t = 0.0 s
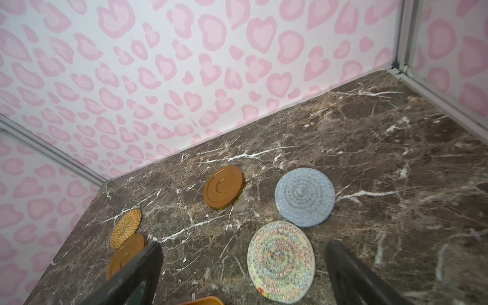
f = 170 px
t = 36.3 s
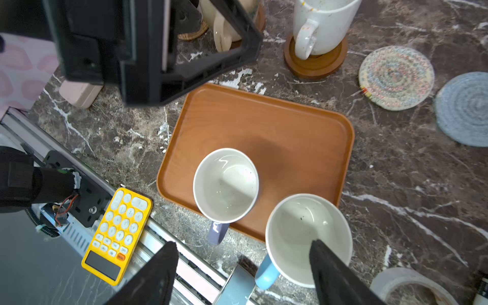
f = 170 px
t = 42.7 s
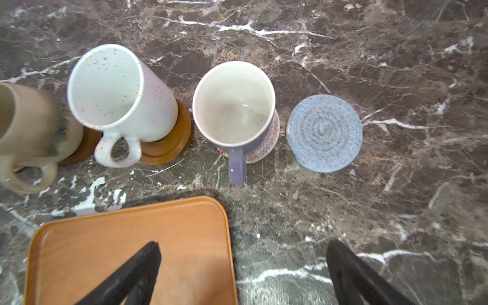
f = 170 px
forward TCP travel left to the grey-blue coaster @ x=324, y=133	16.7 centimeters
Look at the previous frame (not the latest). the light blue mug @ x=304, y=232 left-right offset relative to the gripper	right 9.6 centimeters
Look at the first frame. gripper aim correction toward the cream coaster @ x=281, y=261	right 6.2 centimeters and down 17.1 centimeters
